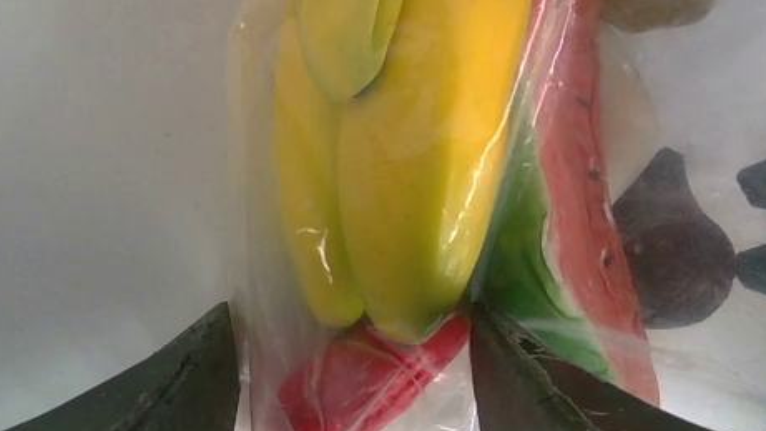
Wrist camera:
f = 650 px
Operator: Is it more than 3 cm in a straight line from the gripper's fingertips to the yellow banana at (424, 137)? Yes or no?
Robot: yes
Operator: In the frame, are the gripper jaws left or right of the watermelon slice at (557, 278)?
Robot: left
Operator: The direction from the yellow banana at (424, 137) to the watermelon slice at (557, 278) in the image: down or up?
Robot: down
